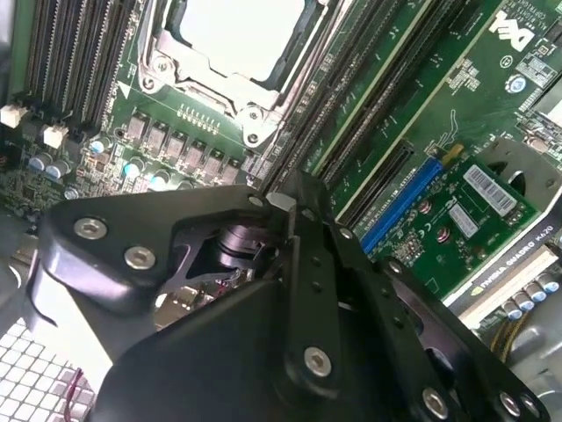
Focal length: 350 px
**Question:** From the camera, how far is the point at x=148, y=240, in mm? Tell me briefly.
**Answer:** Around 80 millimetres.

**Question:** Give me the depth of the point at x=383, y=61. Give it in mm. Tell me briefly.
**Answer:** It's 152 millimetres away.

**Question:** Let me know the depth of the point at x=301, y=40. Give it in mm. Tell me briefly.
**Answer:** The camera is 149 millimetres from the point at x=301, y=40.

**Question:** Tell me the distance from the viewpoint to the point at x=254, y=386. Give it in mm. Tell me briefly.
**Answer:** Approximately 63 millimetres.

